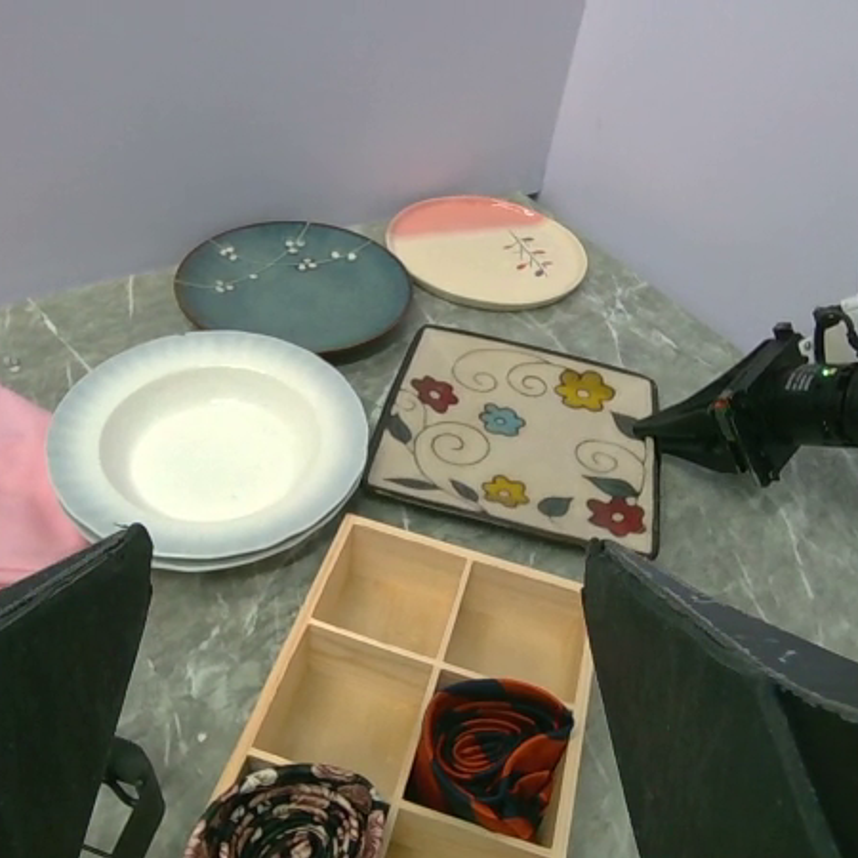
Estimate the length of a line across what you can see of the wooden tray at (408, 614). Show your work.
Physical size ~ 15.9 cm
Opposite edges: (265, 685), (577, 780)
Apparent size = sqrt((577 - 265)**2 + (780 - 685)**2) = 326 px
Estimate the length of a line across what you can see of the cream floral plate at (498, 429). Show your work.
Physical size ~ 21.5 cm
Opposite edges: (386, 403), (656, 471)
Apparent size = sqrt((656 - 386)**2 + (471 - 403)**2) = 278 px
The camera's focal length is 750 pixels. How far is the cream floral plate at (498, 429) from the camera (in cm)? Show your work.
Distance = focal length * physical size / apparent size = 750 * 21.5 / 278 = 58.0 cm
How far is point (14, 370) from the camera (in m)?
0.593
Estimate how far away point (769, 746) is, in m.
0.074
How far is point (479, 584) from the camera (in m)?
0.455
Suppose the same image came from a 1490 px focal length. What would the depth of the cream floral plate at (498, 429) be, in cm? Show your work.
Distance = focal length * physical size / apparent size = 1490 * 21.5 / 278 = 115.2 cm
